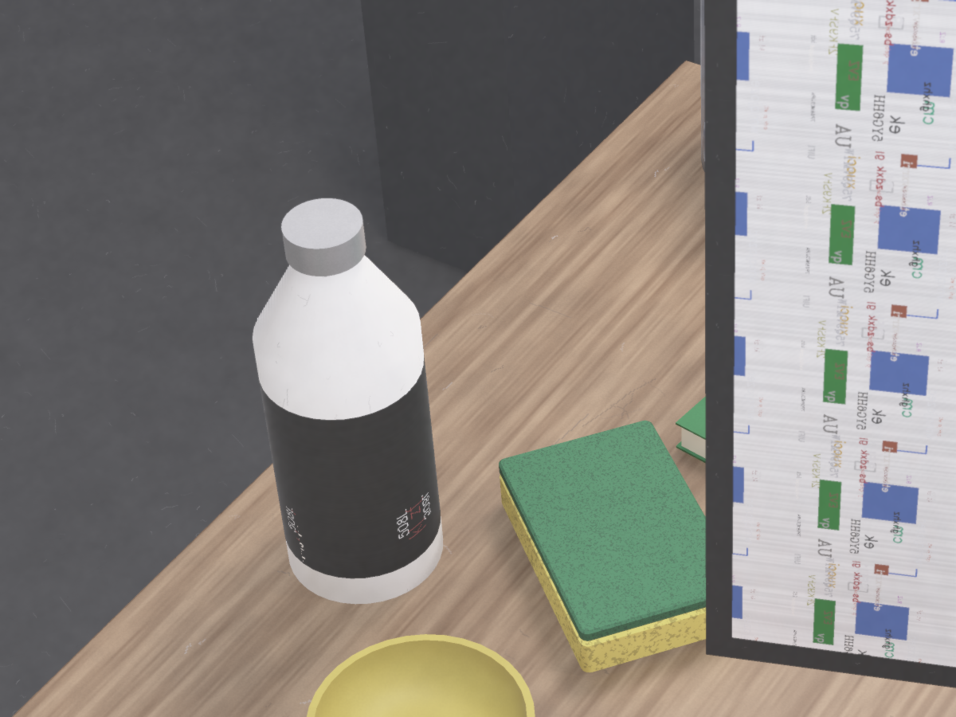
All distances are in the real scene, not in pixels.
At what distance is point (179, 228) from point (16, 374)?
25.9cm

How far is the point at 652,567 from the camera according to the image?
37.14 inches

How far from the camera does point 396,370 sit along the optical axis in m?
0.903

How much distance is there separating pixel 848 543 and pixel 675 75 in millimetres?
511

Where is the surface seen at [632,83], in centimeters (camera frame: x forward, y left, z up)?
(243.6, -15.6, 27.8)

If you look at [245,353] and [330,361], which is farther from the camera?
[245,353]

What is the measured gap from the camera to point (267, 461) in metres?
2.233

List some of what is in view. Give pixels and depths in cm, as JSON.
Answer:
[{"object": "sponge", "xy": [612, 542], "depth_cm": 95.5}]

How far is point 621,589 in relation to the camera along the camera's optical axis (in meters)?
0.936

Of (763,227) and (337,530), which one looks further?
(337,530)

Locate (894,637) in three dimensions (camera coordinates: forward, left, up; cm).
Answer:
(79.2, -13.7, -9.2)

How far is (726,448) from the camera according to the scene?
2.475 feet

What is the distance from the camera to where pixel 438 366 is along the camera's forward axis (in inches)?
42.48

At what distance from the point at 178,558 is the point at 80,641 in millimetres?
1113

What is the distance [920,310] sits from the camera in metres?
0.699

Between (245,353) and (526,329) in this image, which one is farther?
(245,353)

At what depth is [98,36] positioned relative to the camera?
9.153 feet

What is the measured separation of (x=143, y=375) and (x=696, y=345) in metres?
1.326
